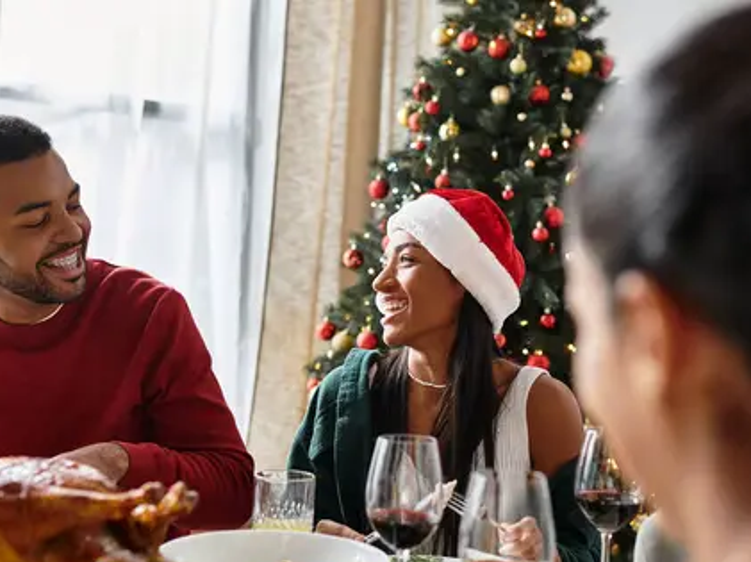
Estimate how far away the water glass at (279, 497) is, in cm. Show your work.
Edge pixels: (254, 499), (314, 499)
Physical size: about 8.5 cm
Size in pixels = 314 - 254 = 60 px
Focal length: about 1120 px
Depth = focal length * physical size / size in pixels = 1120 * 8.5 / 60 = 158.7 cm
